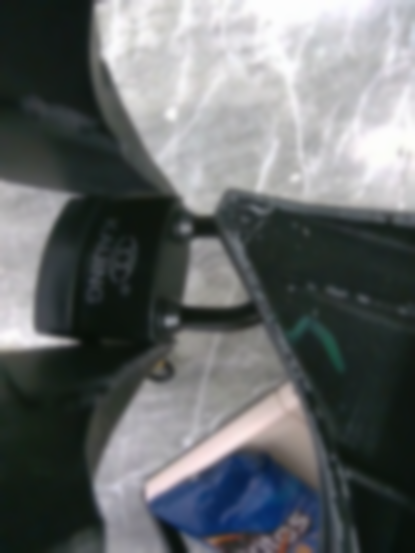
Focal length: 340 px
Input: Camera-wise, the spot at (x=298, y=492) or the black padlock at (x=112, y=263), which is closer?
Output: the black padlock at (x=112, y=263)
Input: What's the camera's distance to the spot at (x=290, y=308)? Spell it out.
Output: four inches
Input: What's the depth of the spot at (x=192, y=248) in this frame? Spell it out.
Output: twelve inches
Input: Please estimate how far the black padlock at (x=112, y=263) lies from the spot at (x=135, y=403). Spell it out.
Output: twelve inches
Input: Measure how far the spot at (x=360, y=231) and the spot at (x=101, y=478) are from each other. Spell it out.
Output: nineteen inches
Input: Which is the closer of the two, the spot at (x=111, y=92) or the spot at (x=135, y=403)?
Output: the spot at (x=111, y=92)
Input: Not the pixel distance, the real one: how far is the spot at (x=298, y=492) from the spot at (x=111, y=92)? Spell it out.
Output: sixteen inches
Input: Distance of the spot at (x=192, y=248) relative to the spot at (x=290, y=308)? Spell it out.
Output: eight inches
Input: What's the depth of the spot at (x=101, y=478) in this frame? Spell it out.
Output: eighteen inches
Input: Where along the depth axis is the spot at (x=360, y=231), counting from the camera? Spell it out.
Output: four inches
